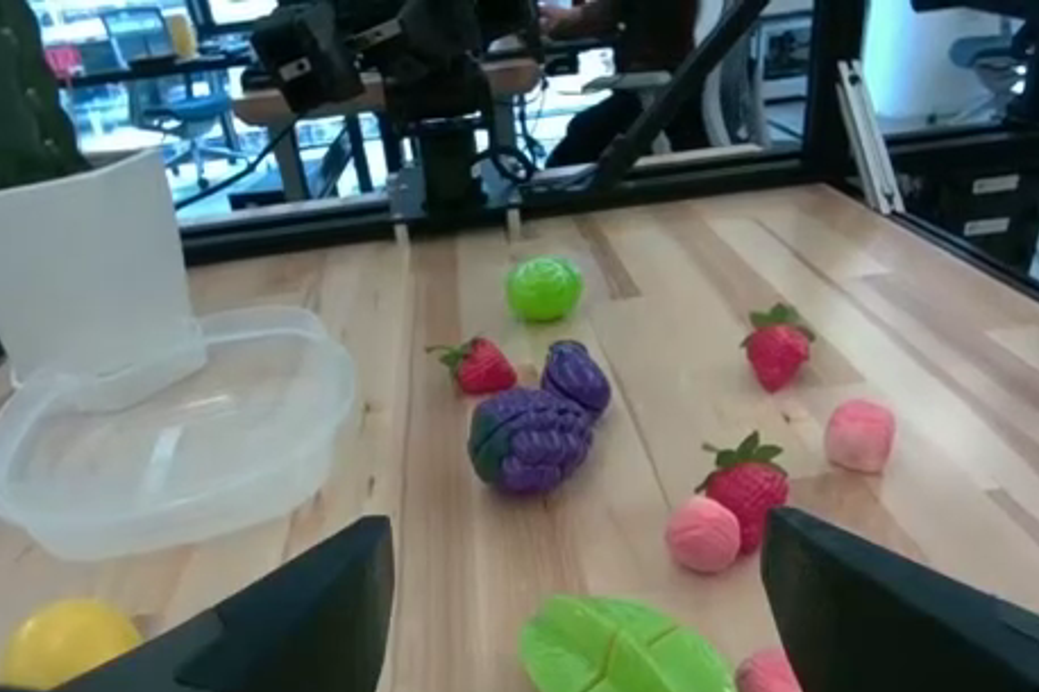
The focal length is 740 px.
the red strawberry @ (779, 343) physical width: 37 millimeters
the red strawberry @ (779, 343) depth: 406 millimeters
